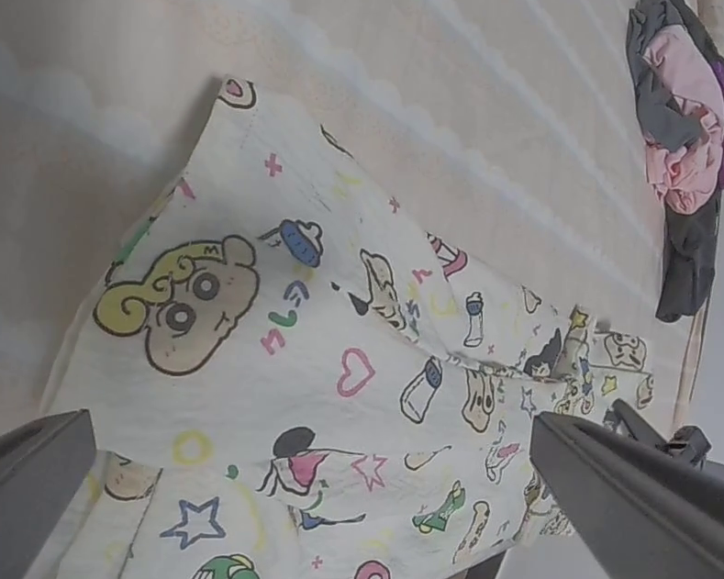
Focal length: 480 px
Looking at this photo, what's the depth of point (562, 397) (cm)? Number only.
39.2

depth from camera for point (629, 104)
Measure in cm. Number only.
52.5

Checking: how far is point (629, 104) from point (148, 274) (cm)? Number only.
60.0

